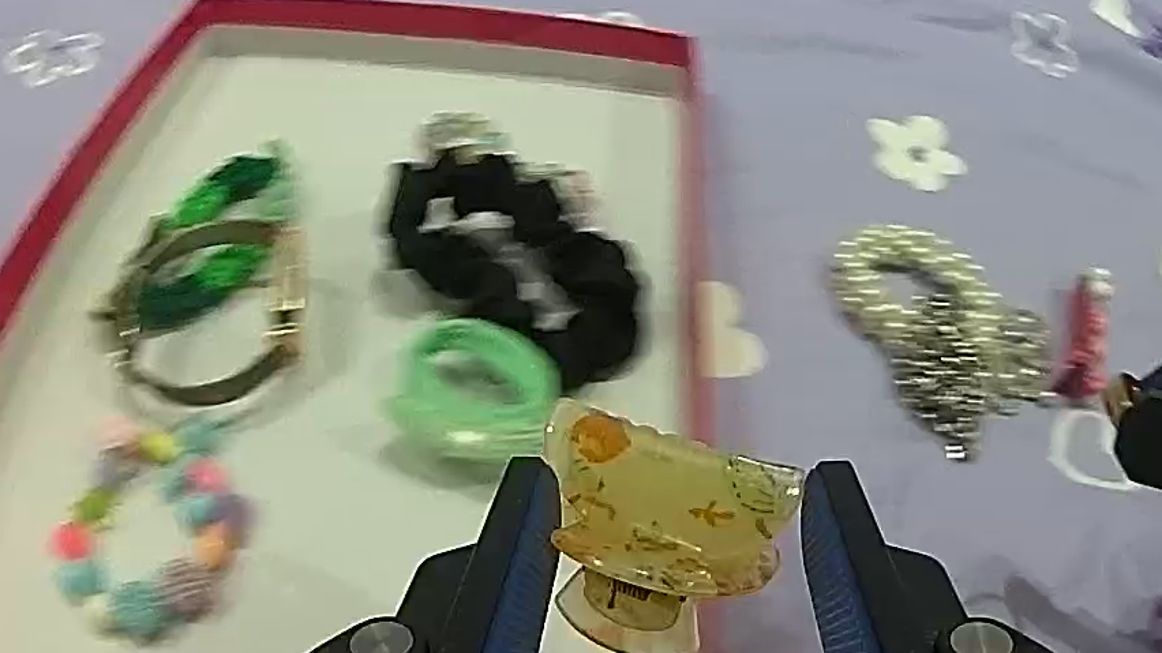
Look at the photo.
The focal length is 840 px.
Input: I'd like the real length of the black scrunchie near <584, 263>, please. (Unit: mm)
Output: 90
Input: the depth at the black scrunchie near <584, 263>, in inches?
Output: 9.7
